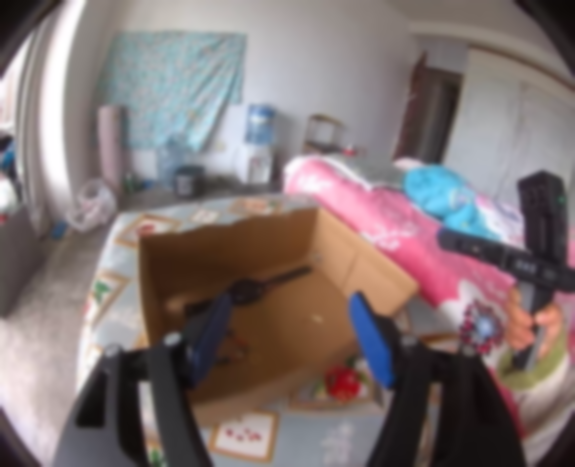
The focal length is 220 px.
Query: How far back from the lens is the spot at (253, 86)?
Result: ~162.1 cm.
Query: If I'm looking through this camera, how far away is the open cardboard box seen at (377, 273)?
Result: ~29.8 cm.
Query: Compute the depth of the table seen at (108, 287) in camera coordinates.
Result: ~27.9 cm.
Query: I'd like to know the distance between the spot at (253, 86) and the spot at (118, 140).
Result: ~126.3 cm.
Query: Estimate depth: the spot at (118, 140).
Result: ~123.9 cm.
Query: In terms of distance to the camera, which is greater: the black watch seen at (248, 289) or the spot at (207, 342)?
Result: The black watch seen at (248, 289).
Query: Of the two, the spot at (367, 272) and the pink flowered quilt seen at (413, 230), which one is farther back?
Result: The pink flowered quilt seen at (413, 230).
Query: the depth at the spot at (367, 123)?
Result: ~228.6 cm.
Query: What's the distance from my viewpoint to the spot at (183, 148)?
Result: ~163.5 cm.
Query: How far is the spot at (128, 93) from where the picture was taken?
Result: ~113.8 cm.
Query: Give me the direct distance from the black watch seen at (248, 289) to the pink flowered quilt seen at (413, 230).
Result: ~48.9 cm.
